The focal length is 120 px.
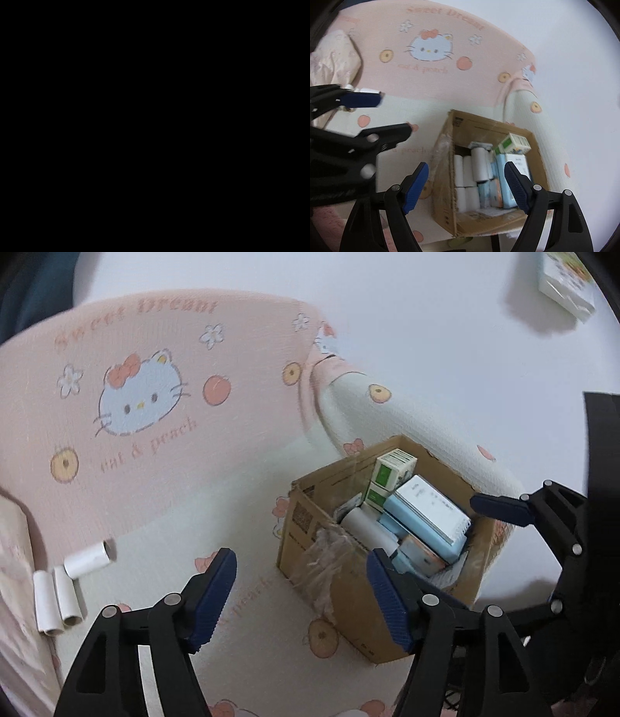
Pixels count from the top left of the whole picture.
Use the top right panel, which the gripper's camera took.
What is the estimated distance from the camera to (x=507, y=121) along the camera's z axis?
0.514m

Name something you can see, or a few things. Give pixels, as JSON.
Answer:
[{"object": "crumpled pale cloth", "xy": [335, 56]}]

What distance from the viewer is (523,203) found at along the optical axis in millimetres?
70

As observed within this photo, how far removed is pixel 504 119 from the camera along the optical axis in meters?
0.518
